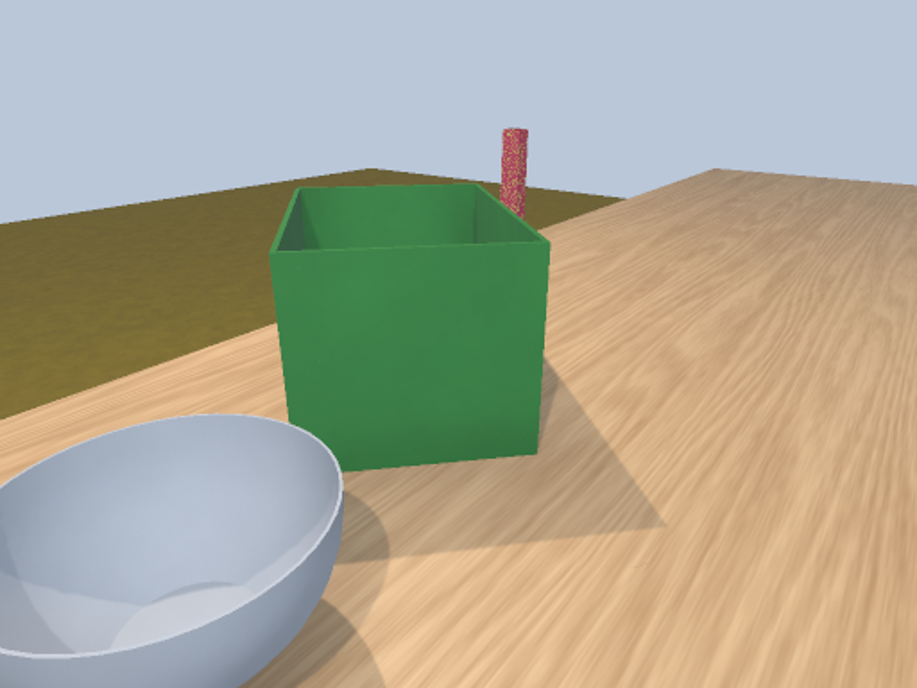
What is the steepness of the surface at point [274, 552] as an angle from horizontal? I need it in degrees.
48 degrees
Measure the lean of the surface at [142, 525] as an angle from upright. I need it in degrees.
34 degrees
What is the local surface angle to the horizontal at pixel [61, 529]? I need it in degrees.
67 degrees
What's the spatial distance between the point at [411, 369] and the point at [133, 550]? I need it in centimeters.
15.0 cm
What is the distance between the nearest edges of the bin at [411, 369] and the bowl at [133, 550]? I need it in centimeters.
4.8 cm
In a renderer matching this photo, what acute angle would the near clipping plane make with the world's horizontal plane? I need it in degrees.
67 degrees
